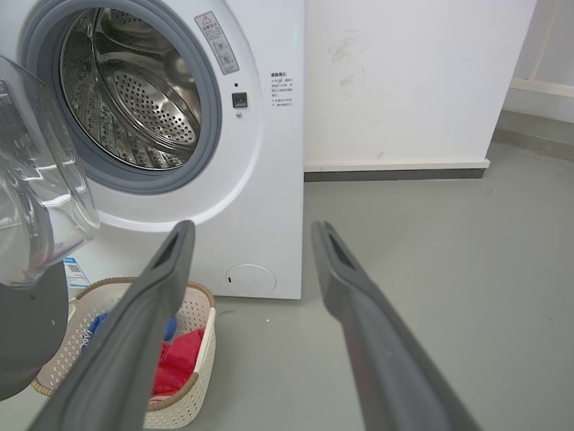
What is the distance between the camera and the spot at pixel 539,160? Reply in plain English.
The distance between the camera and the spot at pixel 539,160 comes out to 49.6 in.
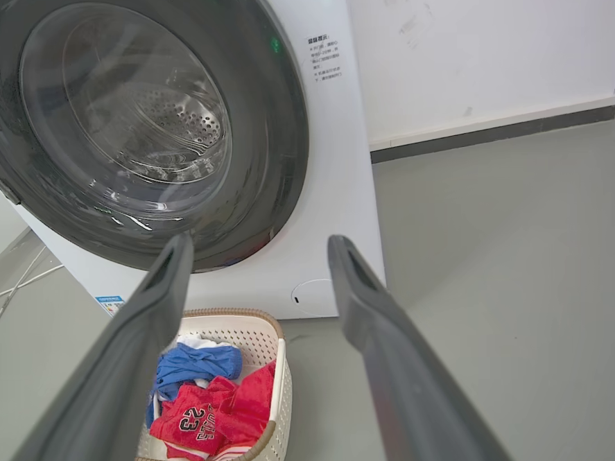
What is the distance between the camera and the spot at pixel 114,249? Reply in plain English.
The distance between the camera and the spot at pixel 114,249 comes out to 21.2 in.
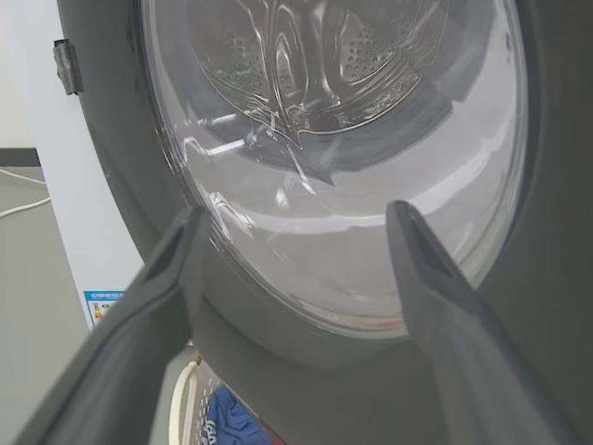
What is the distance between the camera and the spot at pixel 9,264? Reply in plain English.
The distance between the camera and the spot at pixel 9,264 comes out to 33.3 in.
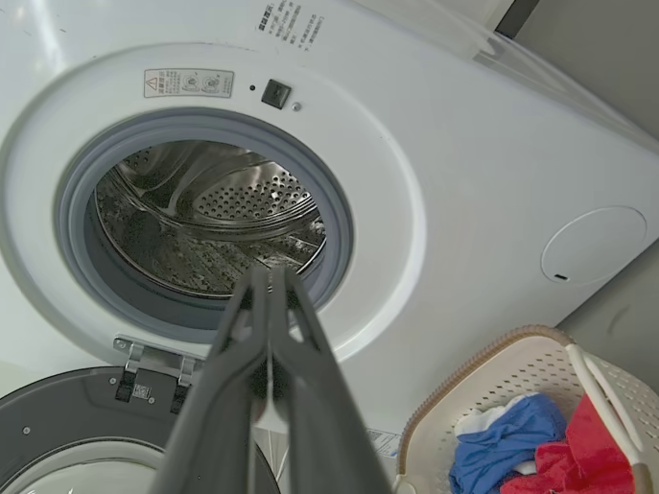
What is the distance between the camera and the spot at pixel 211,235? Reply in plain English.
The distance between the camera and the spot at pixel 211,235 comes out to 37.6 in.
